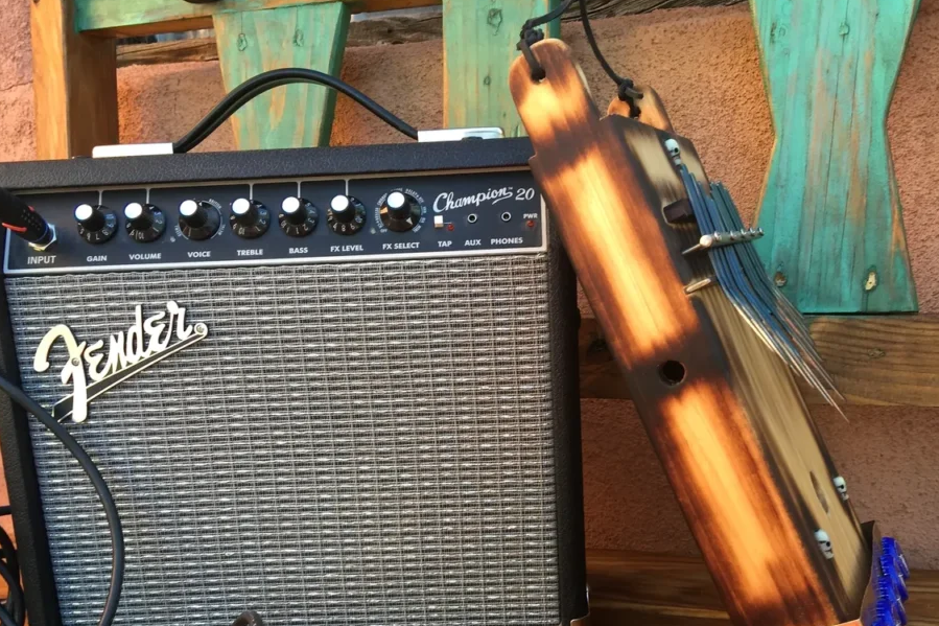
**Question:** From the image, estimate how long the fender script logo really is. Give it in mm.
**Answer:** approximately 101 mm

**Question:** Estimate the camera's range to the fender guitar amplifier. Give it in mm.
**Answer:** approximately 715 mm

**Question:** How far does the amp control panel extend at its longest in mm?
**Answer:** approximately 308 mm

